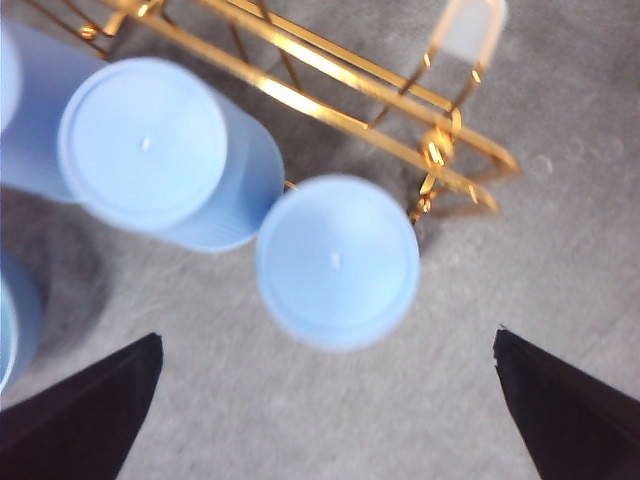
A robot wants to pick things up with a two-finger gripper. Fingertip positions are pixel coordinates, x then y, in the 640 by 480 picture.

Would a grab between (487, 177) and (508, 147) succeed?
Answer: Yes

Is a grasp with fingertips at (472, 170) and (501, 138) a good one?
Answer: Yes

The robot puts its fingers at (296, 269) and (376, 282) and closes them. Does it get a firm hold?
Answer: No

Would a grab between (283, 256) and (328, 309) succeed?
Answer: No

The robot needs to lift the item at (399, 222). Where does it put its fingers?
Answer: [[248, 219], [432, 289]]

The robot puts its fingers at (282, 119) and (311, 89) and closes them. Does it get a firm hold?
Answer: Yes

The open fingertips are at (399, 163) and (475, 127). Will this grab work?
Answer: No

